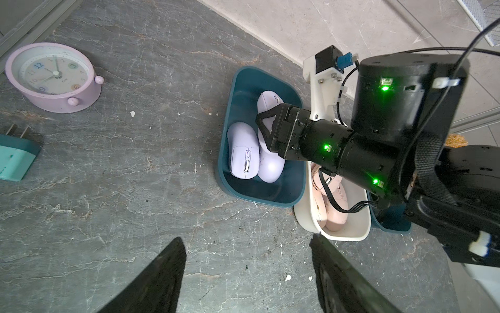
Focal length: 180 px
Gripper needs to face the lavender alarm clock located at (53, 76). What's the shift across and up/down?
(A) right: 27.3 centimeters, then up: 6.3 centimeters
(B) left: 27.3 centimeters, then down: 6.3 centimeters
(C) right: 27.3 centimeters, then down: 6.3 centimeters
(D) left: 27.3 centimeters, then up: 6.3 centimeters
(D) left: 27.3 centimeters, then up: 6.3 centimeters
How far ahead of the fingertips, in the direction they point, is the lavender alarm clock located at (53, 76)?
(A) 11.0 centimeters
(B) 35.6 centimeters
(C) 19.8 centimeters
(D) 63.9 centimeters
(C) 19.8 centimeters
